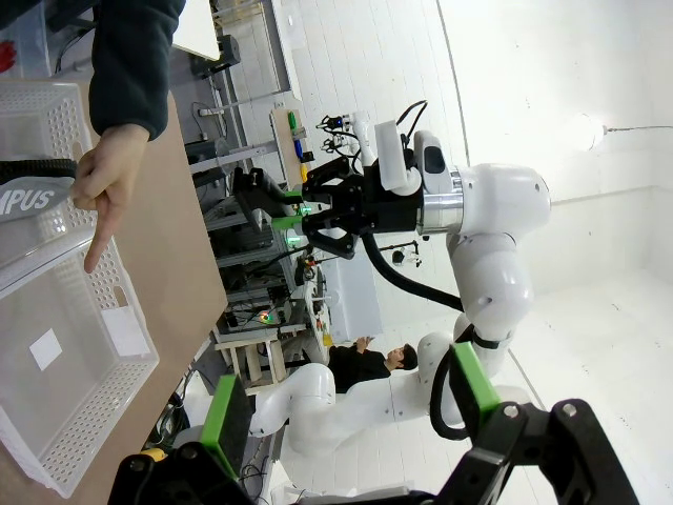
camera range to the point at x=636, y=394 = 2.36m
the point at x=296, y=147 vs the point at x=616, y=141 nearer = the point at x=296, y=147
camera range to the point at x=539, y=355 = 3.30m
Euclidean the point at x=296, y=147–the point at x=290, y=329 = 1.29m
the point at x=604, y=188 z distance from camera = 3.60m
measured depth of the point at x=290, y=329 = 2.65m
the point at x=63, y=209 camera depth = 0.44m
